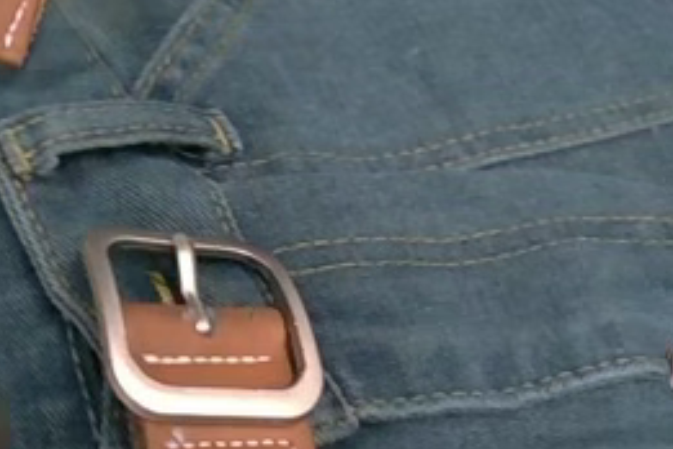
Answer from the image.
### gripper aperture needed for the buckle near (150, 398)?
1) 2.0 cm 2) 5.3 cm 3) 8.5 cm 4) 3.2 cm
4

